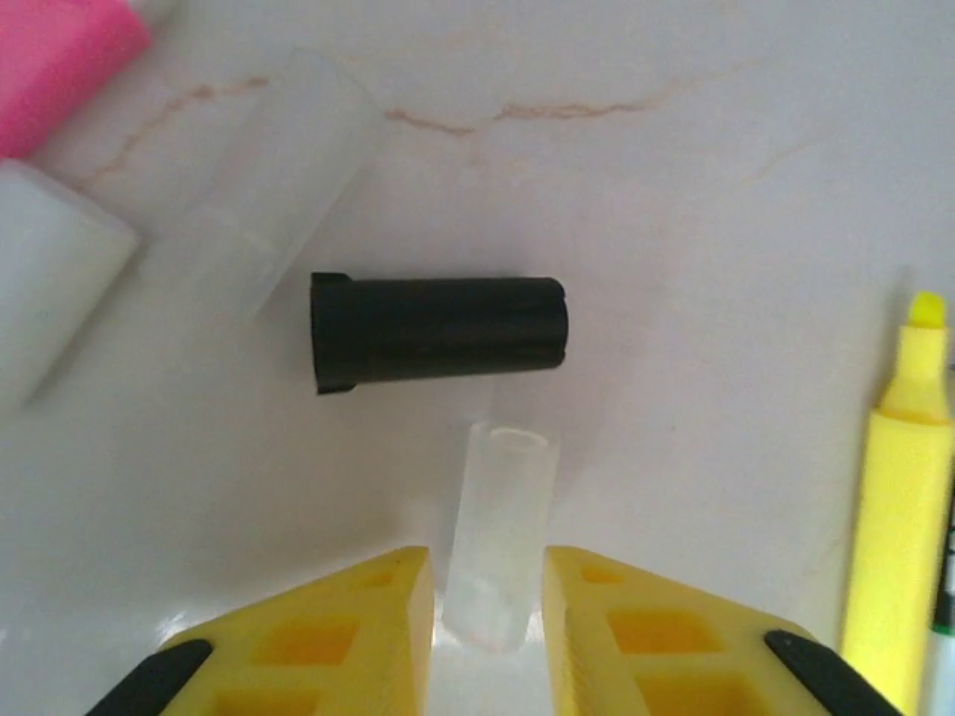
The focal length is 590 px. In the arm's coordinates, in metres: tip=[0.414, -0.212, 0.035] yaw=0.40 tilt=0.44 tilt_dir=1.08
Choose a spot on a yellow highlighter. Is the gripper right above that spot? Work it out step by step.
Yellow highlighter: pixel (900, 528)
Where the gripper would land: (462, 538)
Error right in the image ≈ 0.096 m
Error up in the image ≈ -0.010 m
Image right, in the arm's axes = (cos(yaw), sin(yaw)) = (cos(0.40), sin(0.40)) = (0.921, 0.389)
Image up, in the arm's axes = (-sin(yaw), cos(yaw)) = (-0.389, 0.921)
Move = error right × image right + error up × image up = 0.096 × (0.921, 0.389) + (-0.010) × (-0.389, 0.921) = (0.092, 0.028) m
Goal = tip + move = (0.414, -0.212) + (0.092, 0.028) = (0.506, -0.184) m
Length of the move = √(0.092² + 0.028²) = 0.096 m
Lined up (within 0.02 m)? 0.096 ≥ 0.02, so no
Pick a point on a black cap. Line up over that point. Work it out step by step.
Black cap: pixel (379, 331)
Where the gripper would land: (462, 538)
Error right in the image ≈ -0.016 m
Error up in the image ≈ 0.040 m
Image right, in the arm's axes = (cos(yaw), sin(yaw)) = (cos(0.40), sin(0.40)) = (0.921, 0.389)
Image up, in the arm's axes = (-sin(yaw), cos(yaw)) = (-0.389, 0.921)
Move = error right × image right + error up × image up = -0.016 × (0.921, 0.389) + 0.040 × (-0.389, 0.921) = (-0.030, 0.031) m
Goal = tip + move = (0.414, -0.212) + (-0.030, 0.031) = (0.384, -0.181) m
Length of the move = √((-0.030)² + 0.031²) = 0.043 m
Lined up already (within 0.02 m)? 0.043 ≥ 0.02, so no
